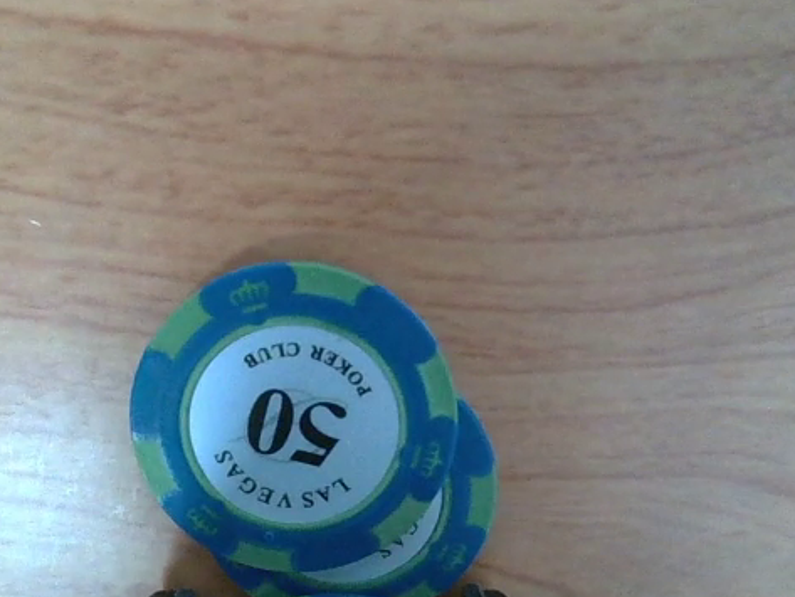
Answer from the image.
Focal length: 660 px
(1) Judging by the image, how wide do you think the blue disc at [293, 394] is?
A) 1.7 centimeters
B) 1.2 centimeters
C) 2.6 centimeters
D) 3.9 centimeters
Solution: D) 3.9 centimeters
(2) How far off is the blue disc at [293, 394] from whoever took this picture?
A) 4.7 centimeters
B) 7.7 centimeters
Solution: B) 7.7 centimeters
